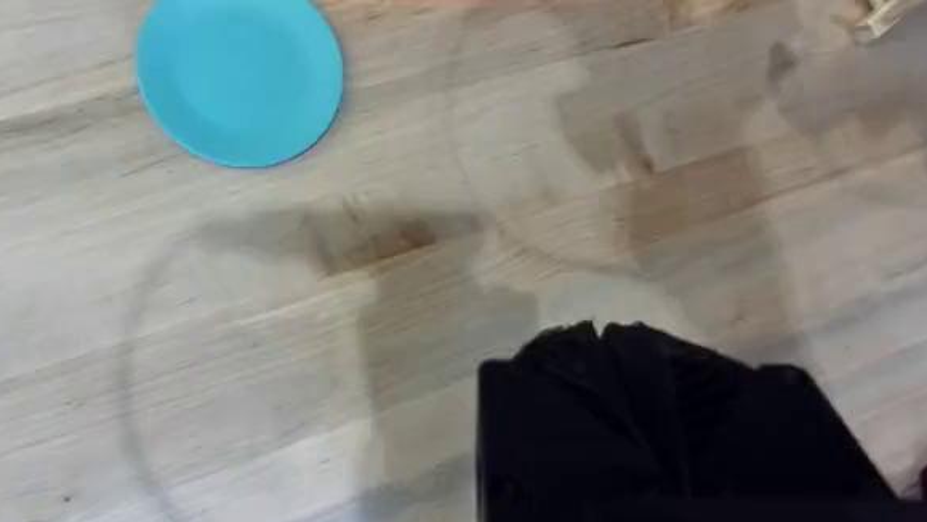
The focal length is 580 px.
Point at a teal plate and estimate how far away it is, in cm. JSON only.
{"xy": [240, 79], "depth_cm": 34.5}
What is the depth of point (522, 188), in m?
0.389
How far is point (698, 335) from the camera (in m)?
0.420
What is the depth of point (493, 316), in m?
0.387
